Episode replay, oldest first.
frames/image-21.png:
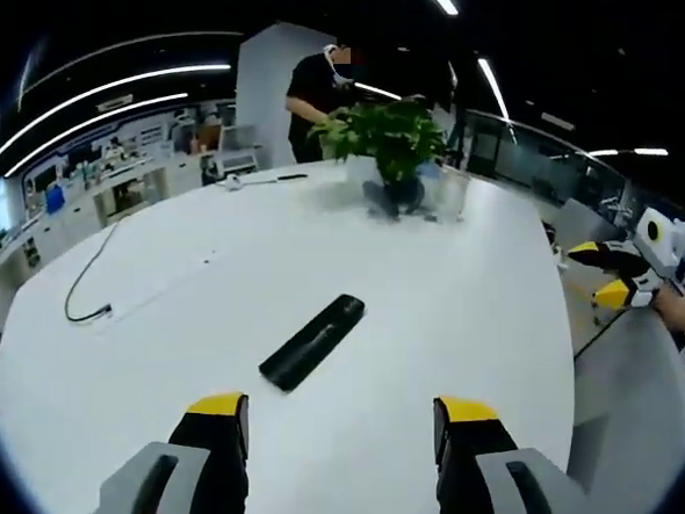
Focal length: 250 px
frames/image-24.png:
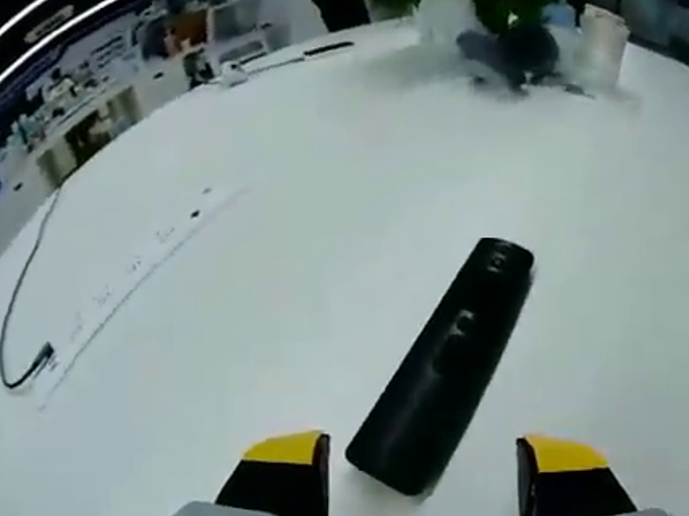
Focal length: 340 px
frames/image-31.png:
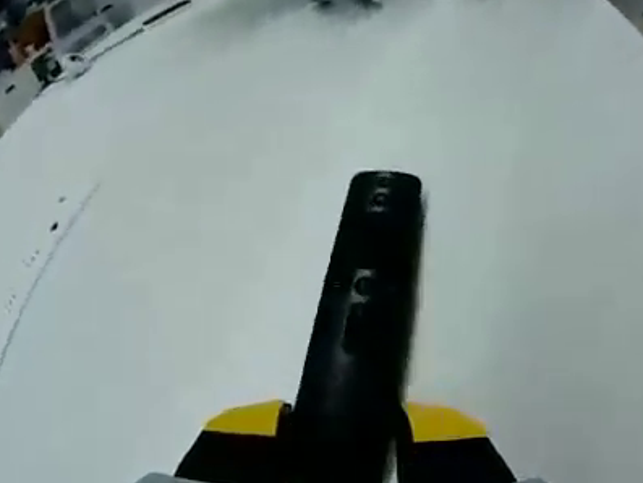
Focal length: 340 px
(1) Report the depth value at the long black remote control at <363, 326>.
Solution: roughly 5 inches
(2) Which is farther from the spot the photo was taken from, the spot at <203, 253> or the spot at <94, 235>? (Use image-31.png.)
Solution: the spot at <94, 235>
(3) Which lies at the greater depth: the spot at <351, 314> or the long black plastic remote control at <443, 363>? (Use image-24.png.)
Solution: the spot at <351, 314>
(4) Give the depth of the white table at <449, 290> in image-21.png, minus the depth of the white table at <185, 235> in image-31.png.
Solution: 6 inches
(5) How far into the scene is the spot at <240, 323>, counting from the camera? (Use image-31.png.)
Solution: roughly 6 inches
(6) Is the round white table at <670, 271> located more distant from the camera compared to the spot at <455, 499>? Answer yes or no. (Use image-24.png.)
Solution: yes
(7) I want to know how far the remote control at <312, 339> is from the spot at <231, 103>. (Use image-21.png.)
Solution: roughly 223 inches
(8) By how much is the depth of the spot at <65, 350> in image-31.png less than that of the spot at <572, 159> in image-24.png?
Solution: 4 inches
